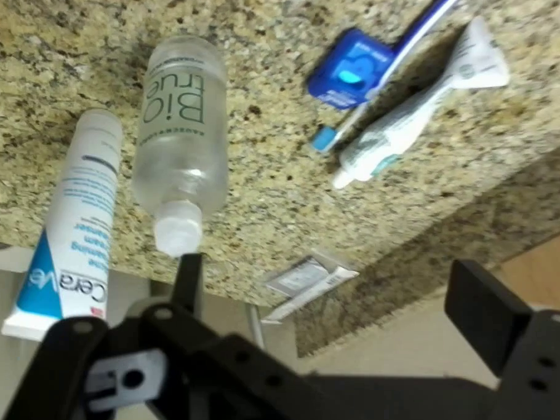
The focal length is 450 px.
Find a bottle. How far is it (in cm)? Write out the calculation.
Pixel: (182, 138)
Endpoints: (136, 146), (227, 146)
Size in the image = 227 − 136 = 91 px
Physical size ≈ 5.7 cm
Distance from the camera = focal length × physical size / size in the image = 450 × 5.7 / 91 = 28.2 cm
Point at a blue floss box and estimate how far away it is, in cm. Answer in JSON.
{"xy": [352, 69], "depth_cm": 33.8}
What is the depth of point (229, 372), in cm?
8.5
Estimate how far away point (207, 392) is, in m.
0.092
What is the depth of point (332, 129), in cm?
41.0
